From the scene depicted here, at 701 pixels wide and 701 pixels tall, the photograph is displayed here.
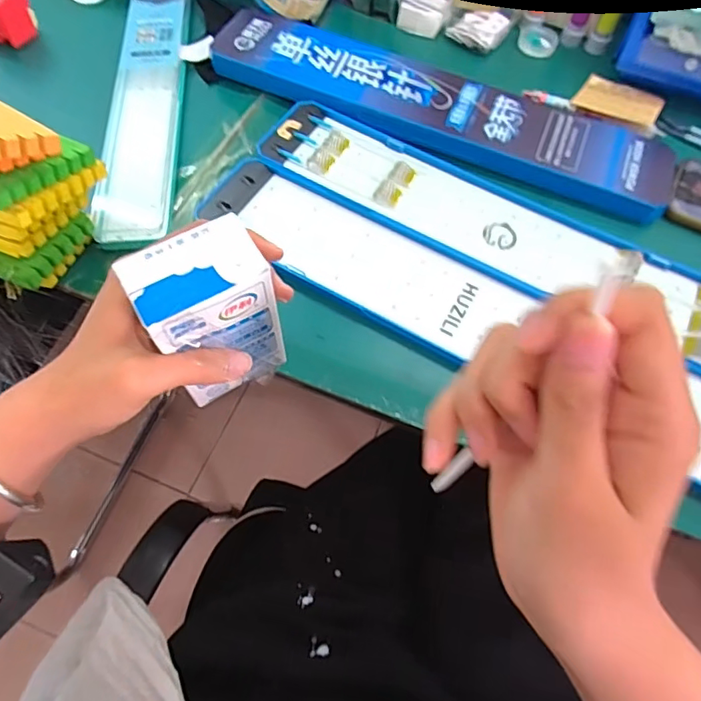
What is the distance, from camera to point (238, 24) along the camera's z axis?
1.780ft

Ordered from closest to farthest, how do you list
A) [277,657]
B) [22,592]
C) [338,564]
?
[22,592] → [277,657] → [338,564]

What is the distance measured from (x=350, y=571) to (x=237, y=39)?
20.42 inches

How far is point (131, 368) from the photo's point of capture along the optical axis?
0.819ft

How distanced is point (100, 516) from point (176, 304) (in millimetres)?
956

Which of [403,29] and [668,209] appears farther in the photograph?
[403,29]

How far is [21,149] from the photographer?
0.314 meters

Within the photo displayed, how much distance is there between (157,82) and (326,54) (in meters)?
0.168

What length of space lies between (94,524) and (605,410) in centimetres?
107.9

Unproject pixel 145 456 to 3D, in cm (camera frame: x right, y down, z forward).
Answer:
(-43.0, 22.2, 110.2)

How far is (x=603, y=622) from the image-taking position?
17.3 cm

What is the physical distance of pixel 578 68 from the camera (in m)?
0.640

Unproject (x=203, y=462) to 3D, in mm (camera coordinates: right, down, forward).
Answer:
(-308, 234, 1102)

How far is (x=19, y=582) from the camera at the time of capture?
0.254 m

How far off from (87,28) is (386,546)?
636 mm

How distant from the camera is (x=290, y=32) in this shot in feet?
1.782

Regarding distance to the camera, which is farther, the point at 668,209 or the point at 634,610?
the point at 668,209

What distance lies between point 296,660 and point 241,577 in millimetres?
104

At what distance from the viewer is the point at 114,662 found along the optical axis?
377 mm

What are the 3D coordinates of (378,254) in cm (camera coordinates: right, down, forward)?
(2.3, -7.9, 43.2)

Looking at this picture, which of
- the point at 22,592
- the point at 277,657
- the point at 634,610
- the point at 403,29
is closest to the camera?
the point at 634,610

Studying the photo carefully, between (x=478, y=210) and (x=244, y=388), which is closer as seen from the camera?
(x=478, y=210)

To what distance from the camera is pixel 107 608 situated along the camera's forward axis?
1.304 feet
